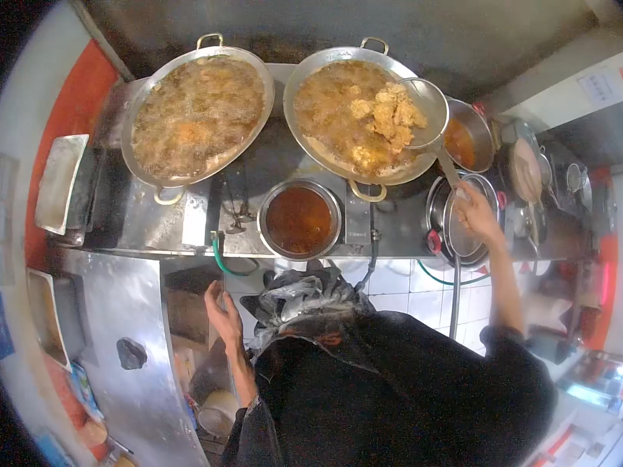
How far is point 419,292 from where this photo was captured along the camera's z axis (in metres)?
1.555

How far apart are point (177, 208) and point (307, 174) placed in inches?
19.08

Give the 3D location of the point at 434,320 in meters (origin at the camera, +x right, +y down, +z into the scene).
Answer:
(0.956, 0.698, 1.616)

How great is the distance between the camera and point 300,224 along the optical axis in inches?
29.50

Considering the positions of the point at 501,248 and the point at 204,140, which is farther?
the point at 204,140

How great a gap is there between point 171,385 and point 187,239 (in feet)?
1.571

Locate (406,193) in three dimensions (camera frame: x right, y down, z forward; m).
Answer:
(0.326, -0.141, 0.774)

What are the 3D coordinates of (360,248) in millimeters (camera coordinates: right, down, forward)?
(158, 50, 766)

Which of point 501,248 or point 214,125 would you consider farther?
point 214,125

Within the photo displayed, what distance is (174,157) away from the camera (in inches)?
21.47

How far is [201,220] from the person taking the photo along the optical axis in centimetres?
70.9

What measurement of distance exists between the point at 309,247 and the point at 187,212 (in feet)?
1.368

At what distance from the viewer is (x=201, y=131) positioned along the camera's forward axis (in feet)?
1.826

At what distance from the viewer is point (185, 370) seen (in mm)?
1047

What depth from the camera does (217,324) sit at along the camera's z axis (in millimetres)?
487

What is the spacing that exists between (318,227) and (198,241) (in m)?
0.391

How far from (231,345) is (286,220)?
41.4cm

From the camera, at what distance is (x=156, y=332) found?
0.533m

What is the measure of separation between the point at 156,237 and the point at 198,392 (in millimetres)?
953

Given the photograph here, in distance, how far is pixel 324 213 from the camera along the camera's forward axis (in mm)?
755
